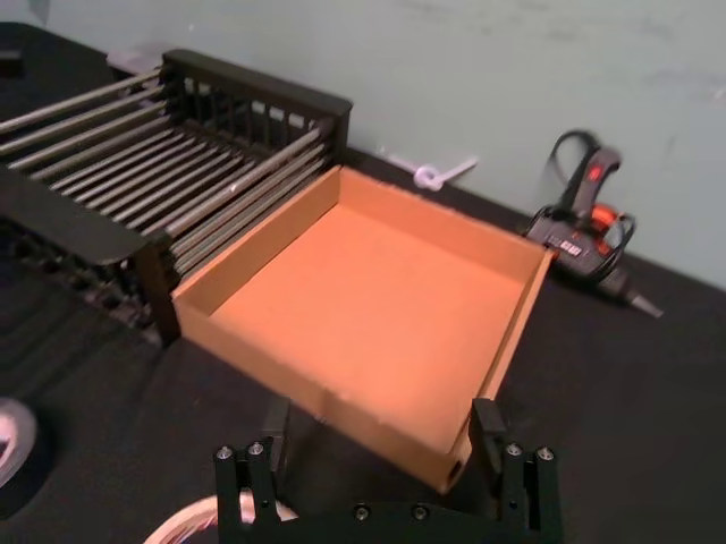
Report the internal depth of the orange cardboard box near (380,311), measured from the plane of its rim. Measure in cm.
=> 3.7
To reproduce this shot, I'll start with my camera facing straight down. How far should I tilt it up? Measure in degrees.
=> 47
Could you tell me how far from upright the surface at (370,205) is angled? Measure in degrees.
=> 3
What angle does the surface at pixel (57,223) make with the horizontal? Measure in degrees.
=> 2
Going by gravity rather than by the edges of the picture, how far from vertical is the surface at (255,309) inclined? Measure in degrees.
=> 89
